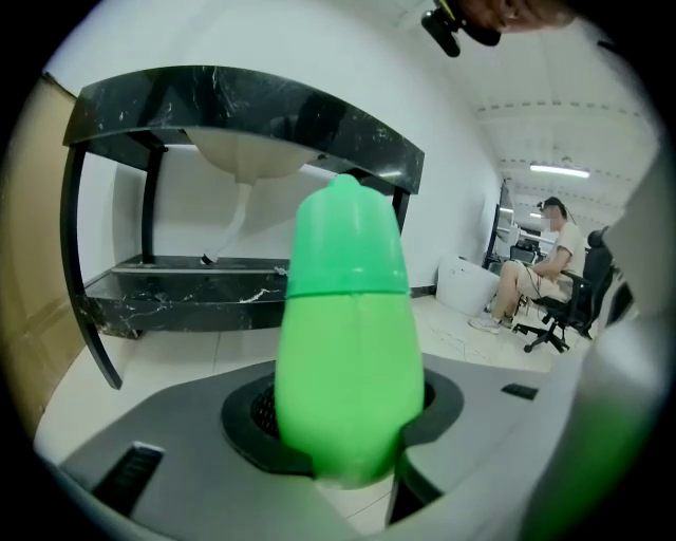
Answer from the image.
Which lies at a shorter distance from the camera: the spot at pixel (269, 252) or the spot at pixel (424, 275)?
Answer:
spot at pixel (269, 252)
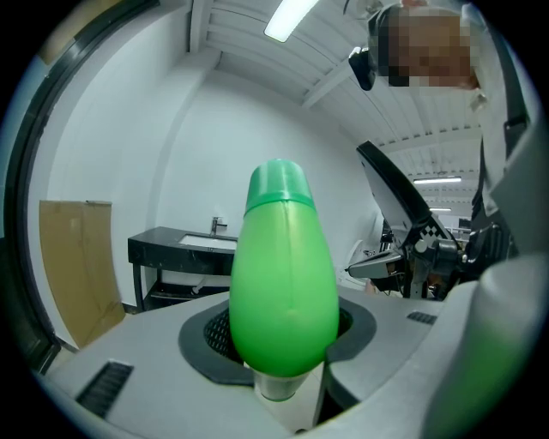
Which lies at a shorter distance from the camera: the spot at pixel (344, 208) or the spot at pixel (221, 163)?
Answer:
spot at pixel (221, 163)
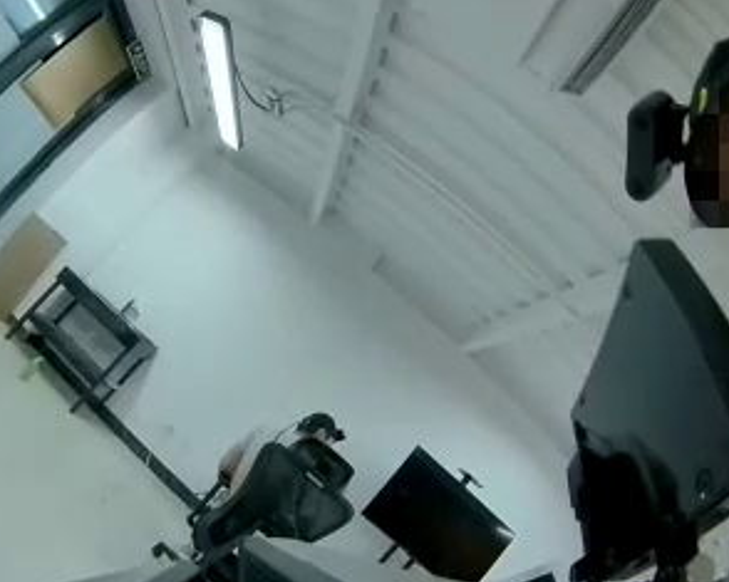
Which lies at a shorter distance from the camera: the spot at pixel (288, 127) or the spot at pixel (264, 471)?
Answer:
spot at pixel (264, 471)
